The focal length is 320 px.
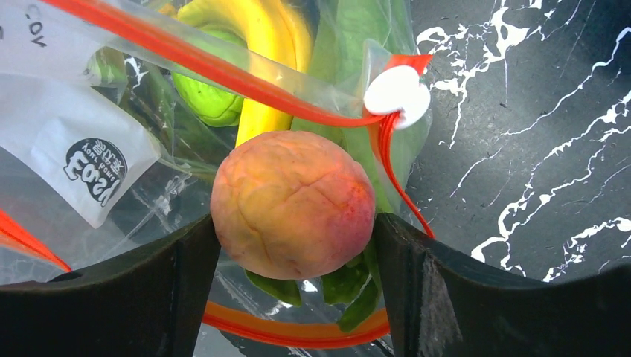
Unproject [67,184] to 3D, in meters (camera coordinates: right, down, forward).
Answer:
(-0.090, 0.001, 0.116)

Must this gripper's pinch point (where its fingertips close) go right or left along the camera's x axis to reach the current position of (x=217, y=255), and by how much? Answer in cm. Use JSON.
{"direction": "left", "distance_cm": 3.5}

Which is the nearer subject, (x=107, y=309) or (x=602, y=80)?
(x=107, y=309)

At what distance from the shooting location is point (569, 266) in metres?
0.25

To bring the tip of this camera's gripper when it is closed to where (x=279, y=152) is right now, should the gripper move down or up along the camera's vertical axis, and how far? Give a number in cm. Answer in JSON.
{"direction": "up", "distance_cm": 2.8}

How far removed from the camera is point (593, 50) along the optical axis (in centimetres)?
21.7

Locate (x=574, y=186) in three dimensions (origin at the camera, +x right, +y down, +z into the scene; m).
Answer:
(0.191, 0.003, 0.236)

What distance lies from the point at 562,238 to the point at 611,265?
0.04 meters

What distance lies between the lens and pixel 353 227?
4.65 inches

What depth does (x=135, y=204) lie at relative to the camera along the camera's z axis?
0.34 m

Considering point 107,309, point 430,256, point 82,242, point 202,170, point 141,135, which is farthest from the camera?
point 82,242

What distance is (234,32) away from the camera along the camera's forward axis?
212mm

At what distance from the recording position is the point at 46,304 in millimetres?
49

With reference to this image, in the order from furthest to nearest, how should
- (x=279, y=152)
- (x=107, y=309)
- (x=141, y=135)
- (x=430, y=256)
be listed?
(x=141, y=135) → (x=279, y=152) → (x=430, y=256) → (x=107, y=309)

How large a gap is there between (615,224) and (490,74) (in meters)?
0.14

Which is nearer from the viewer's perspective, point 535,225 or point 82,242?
point 535,225

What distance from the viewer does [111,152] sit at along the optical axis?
0.13 meters

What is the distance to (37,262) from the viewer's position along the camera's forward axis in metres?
0.39

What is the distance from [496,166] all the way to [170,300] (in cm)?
24.1

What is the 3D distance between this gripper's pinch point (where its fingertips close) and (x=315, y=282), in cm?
17.4

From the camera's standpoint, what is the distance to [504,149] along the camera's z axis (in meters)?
0.24

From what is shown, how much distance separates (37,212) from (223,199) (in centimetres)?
39.0

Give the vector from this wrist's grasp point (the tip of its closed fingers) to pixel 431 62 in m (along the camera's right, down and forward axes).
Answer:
(0.096, -0.108, 0.093)

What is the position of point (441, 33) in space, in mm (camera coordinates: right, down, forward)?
(93, -110, 237)

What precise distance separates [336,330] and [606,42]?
25.6 centimetres

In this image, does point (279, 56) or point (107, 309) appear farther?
point (279, 56)

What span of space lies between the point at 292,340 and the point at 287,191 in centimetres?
6.9
